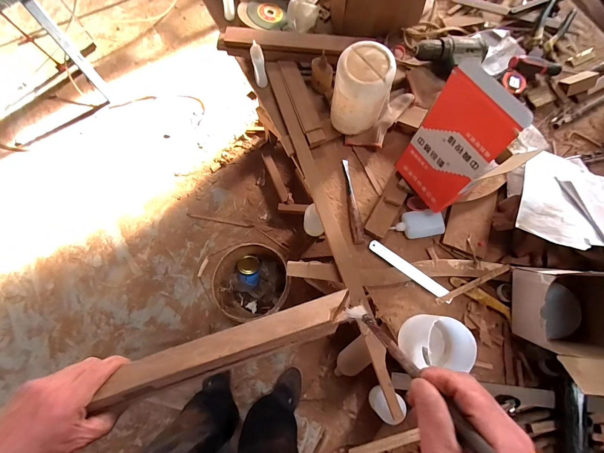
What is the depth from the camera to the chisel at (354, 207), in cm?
58.6
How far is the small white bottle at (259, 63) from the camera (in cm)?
62.7
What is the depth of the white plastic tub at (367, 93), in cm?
54.3
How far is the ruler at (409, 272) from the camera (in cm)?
55.0
